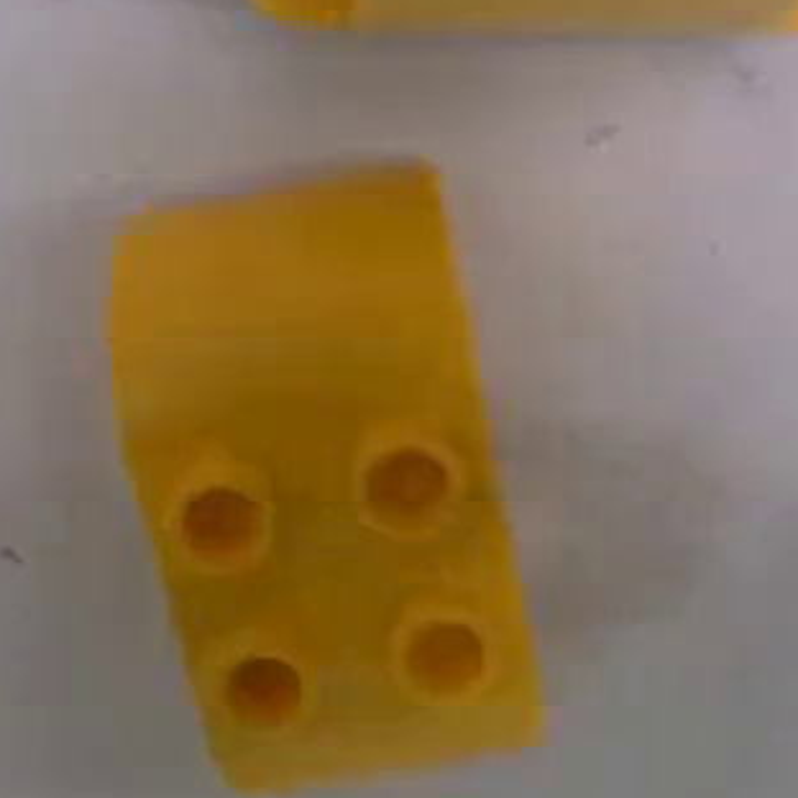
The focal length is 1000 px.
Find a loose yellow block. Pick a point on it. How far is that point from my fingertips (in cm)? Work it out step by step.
Where the fingertips would meet: at (385, 627), depth ≈ 9.5 cm
Loose yellow block: at (320, 471), depth ≈ 8.7 cm
Ahead = object depth - fingertip depth = 8.7 - 9.5 = -0.8 cm
Right of the fingertips ≈ -0.6 cm
Down from the fingertips ≈ -1.7 cm
Total distance = √(ahead² + right² + down²) = √((-0.8)² + (-0.6)² + (-1.7)²) = 2.0 cm
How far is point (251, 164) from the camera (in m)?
0.102
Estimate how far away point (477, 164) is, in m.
0.102
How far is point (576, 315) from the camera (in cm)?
10.6
